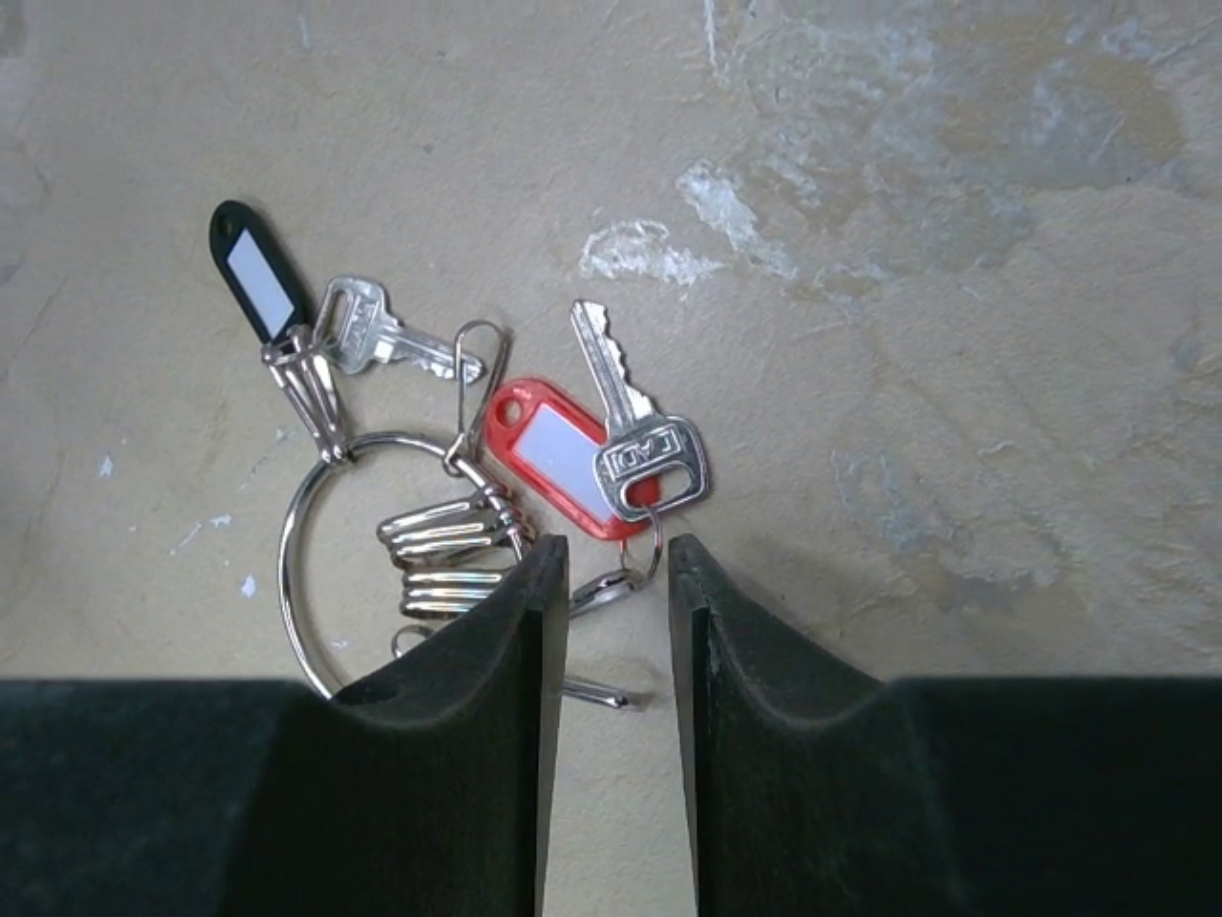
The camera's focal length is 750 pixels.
Q: If the small clip at (298, 367) were in the middle of the frame, which direction, left or right, would the camera turn to put the red tag at (541, 434) there instead?
A: Right
Q: Would the small clip at (298, 367) get closer to the centre if the camera's view shifted left?
A: Yes
